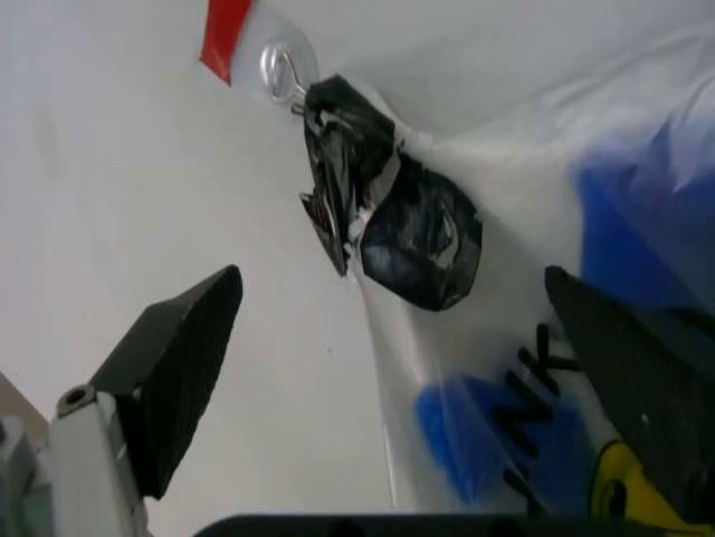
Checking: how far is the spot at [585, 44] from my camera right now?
14.1 cm

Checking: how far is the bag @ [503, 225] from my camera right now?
15.9 cm

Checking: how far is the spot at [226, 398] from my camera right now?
38.0 cm

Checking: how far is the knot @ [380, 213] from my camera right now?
16.6 cm

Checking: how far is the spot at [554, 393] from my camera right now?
17.5 cm

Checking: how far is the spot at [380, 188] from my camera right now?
17.2 cm

